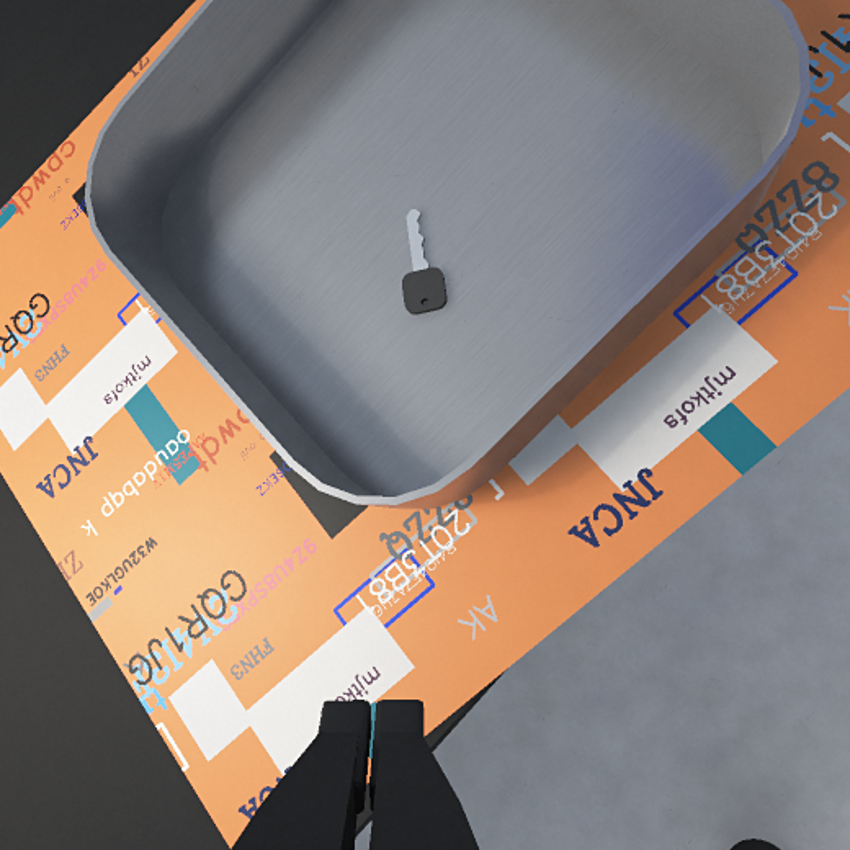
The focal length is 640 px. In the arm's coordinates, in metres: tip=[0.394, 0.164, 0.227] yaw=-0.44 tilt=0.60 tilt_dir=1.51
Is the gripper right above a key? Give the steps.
Key: at (422, 275)
Spot straight below the gripper: (501, 605)
Gap right in the picture ≈ -0.034 m
Gap up in the picture ≈ 0.156 m
Picture right, in the arm's axes = (cos(yaw), sin(yaw)) = (cos(-0.44), sin(-0.44)) = (0.905, -0.426)
Picture up, in the arm's axes = (-sin(yaw), cos(yaw)) = (0.426, 0.905)
Move = gap right × picture right + gap up × picture up = -0.034 × (0.905, -0.426) + 0.156 × (0.426, 0.905) = (0.036, 0.156) m
New position = tip + move = (0.394, 0.164) + (0.036, 0.156) = (0.430, 0.320) m
Distance to move = √(0.036² + 0.156²) = 0.160 m
Lined up (within 0.02 m)? 0.160 ≥ 0.02, so no
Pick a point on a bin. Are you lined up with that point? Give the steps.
Bin: at (501, 175)
Spot straight below the gripper: (501, 605)
Gap right in the picture ≈ 0.005 m
Gap up in the picture ≈ 0.203 m
Picture right, in the arm's axes = (cos(yaw), sin(yaw)) = (cos(-0.44), sin(-0.44)) = (0.905, -0.426)
Picture up, in the arm's axes = (-sin(yaw), cos(yaw)) = (0.426, 0.905)
Move = gap right × picture right + gap up × picture up = 0.005 × (0.905, -0.426) + 0.203 × (0.426, 0.905) = (0.091, 0.182) m
New position = tip + move = (0.394, 0.164) + (0.091, 0.182) = (0.485, 0.346) m
Distance to move = √(0.091² + 0.182²) = 0.203 m
Lined up (within 0.02 m)? 0.203 ≥ 0.02, so no
